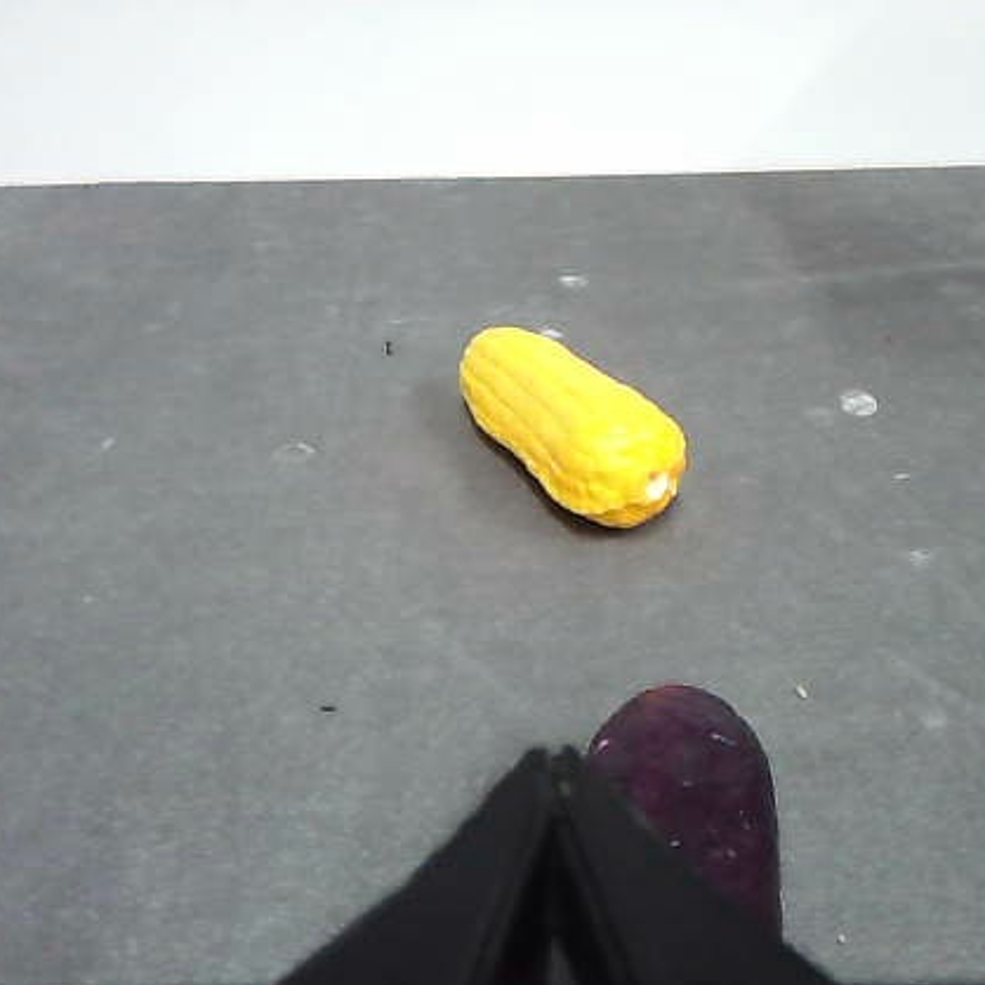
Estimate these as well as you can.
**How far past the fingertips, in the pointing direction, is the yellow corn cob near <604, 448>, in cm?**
about 23.9cm

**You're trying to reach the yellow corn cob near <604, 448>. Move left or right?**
right

